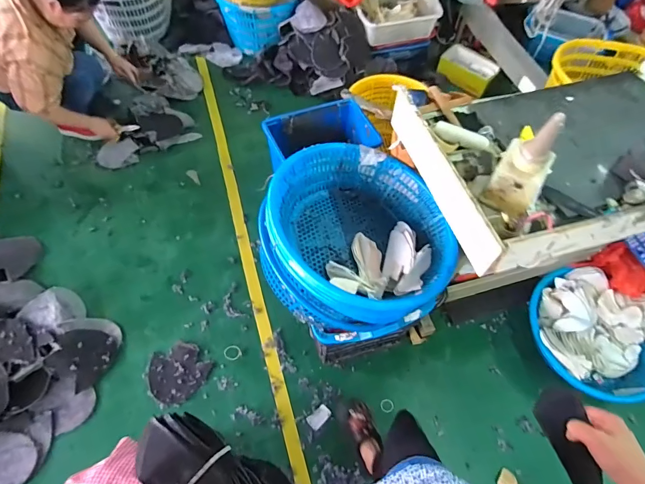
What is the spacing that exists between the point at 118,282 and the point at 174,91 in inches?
38.22

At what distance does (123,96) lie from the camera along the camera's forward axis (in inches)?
75.74

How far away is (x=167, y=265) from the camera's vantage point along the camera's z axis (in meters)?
1.557

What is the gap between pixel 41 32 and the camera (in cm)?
141.7

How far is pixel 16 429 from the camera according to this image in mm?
1202

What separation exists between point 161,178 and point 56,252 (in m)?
0.500

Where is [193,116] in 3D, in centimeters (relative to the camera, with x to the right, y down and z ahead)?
(-62.8, -60.7, 192.7)

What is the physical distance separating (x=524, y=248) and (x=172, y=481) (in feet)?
2.510

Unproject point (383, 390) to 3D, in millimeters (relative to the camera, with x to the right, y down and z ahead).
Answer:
(219, 532, 1312)

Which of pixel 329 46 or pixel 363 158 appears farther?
pixel 329 46

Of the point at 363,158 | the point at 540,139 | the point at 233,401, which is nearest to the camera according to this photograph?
the point at 540,139

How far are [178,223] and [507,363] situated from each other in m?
1.430

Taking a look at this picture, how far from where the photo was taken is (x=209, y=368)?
52.83 inches

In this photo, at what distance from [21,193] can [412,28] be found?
199.6 cm

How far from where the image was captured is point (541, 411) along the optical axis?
500 mm

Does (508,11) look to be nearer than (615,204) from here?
No

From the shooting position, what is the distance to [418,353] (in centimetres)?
137.1

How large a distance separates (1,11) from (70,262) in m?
0.865

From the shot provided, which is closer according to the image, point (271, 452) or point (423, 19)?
point (271, 452)

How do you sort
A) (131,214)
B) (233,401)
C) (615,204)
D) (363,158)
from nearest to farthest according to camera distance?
(615,204) → (363,158) → (233,401) → (131,214)

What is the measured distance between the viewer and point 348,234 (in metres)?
1.110

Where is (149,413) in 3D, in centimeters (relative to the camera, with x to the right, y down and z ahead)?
(-57.4, 57.4, 126.4)

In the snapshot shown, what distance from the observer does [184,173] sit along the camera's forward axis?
69.35 inches
